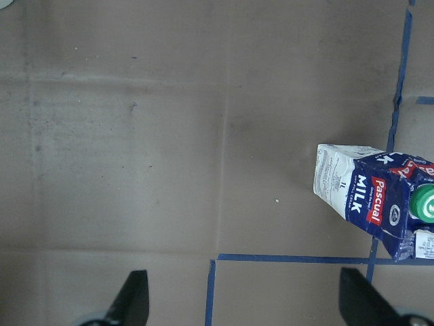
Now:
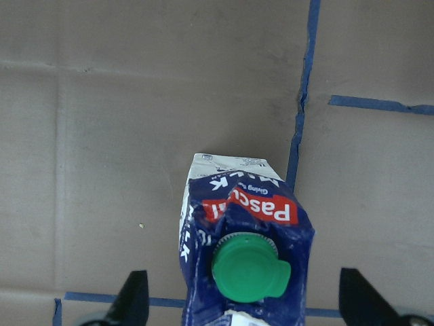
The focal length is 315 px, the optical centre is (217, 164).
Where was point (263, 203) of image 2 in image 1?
[426, 168]
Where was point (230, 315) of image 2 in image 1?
[415, 234]
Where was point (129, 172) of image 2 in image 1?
[269, 161]
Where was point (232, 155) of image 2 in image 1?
[345, 144]
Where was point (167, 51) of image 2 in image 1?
[300, 69]
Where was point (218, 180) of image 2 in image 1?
[382, 158]
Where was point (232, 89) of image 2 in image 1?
[346, 96]
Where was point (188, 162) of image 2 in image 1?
[312, 152]
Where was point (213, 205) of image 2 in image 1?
[399, 171]
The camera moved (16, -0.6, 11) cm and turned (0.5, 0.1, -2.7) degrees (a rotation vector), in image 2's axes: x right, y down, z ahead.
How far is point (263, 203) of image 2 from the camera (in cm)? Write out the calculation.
In image 1: (426, 168)
Lens distortion: small
With the camera's turn undone = (426, 168) rotated by (-0.5, -0.1, 2.7) degrees = (425, 181)
Shift in x = 425 - 263 = 162 px
Pixels from centre = 425 - 217 = 208 px
Depth = (focal length * move right - pixels from centre * move ahead) / shift = (315 * 16 - 208 * 11) / 162 = (5040 - 2288) / 162 = 2752 / 162 = 17.0 cm
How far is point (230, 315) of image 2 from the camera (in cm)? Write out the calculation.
In image 1: (415, 234)
Lens distortion: small
With the camera's turn undone = (415, 234) rotated by (-0.5, -0.1, 2.7) degrees = (411, 246)
Shift in x = 411 - 230 = 181 px
Pixels from centre = 411 - 217 = 194 px
Depth = (focal length * move right - pixels from centre * move ahead) / shift = (315 * 16 - 194 * 11) / 181 = (5040 - 2134) / 181 = 2906 / 181 = 16.1 cm
